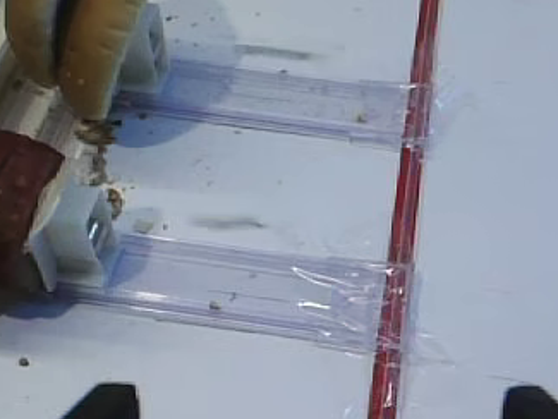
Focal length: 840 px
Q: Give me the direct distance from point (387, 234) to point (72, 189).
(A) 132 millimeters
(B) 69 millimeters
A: (A)
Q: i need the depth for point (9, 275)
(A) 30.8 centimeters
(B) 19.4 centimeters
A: (A)
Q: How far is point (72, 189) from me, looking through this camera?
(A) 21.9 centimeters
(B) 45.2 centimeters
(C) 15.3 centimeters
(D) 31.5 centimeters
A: (D)
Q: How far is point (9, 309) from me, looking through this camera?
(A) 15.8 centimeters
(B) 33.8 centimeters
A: (B)
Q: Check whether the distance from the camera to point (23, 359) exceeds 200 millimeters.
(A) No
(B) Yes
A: (B)
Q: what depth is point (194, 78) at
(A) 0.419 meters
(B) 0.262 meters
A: (A)
